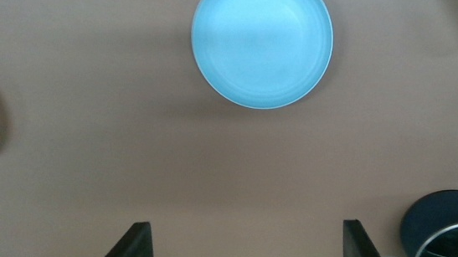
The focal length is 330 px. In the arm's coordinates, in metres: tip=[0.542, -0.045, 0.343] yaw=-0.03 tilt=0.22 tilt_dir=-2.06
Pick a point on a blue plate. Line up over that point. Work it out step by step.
Blue plate: pixel (263, 30)
Going straight down, the gripper lands at: (282, 77)
Gap right in the image ≈ -0.029 m
Gap up in the image ≈ 0.068 m
Image right, in the arm's axes = (cos(yaw), sin(yaw)) = (cos(-0.03), sin(-0.03)) = (1.000, -0.030)
Image up, in the arm's axes = (-sin(yaw), cos(yaw)) = (0.030, 1.000)
Move = gap right × image right + gap up × image up = -0.029 × (1.000, -0.030) + 0.068 × (0.030, 1.000) = (-0.027, 0.069) m
Goal = tip + move = (0.542, -0.045) + (-0.027, 0.069) = (0.515, 0.024) m
Length of the move = √((-0.027)² + 0.069²) = 0.074 m
Lined up before moving (within 0.02 m)? 0.074 ≥ 0.02, so no
